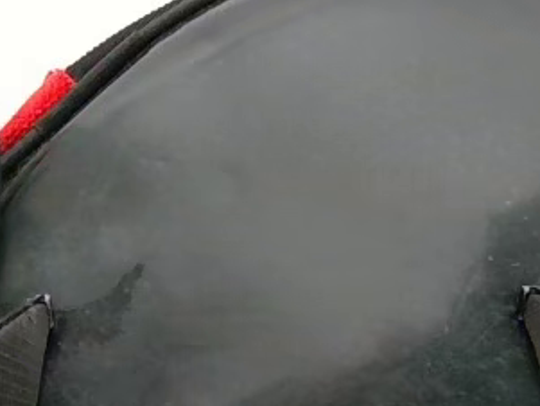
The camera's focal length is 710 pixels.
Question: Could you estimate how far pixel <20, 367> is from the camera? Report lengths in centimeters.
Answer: 8.5 cm

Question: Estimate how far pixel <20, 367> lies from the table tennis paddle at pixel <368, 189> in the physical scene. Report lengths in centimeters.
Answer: 5.9 cm

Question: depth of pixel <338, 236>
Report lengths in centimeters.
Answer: 11.0 cm

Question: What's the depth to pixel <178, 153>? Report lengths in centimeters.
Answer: 11.4 cm

